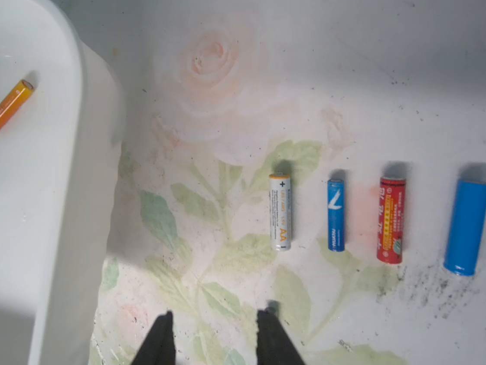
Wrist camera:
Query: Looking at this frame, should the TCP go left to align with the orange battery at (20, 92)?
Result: yes
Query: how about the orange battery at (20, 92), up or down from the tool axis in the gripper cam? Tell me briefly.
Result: In the picture, up.
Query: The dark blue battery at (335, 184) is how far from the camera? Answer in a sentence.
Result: That's 0.187 m.
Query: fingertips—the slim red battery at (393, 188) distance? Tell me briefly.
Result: 0.138 m in a straight line.
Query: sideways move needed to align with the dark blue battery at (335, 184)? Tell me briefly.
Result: 0.081 m right.
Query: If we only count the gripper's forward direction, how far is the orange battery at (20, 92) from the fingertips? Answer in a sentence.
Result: I'd say 0.168 m.
